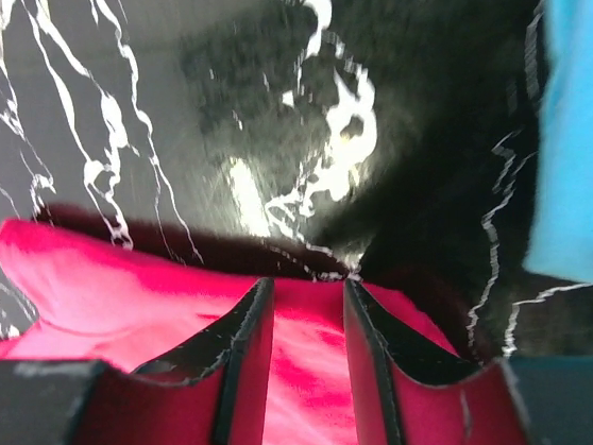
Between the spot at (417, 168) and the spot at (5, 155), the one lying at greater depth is the spot at (5, 155).
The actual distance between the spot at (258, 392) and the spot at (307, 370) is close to 71 millimetres.
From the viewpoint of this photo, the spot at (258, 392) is 102 millimetres away.
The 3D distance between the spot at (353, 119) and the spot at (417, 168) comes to 24 millimetres.
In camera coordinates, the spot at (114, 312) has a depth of 193 millimetres.
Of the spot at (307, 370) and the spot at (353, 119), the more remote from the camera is the spot at (307, 370).
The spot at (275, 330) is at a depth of 161 millimetres.
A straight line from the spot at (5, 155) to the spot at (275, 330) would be 179 millimetres long.
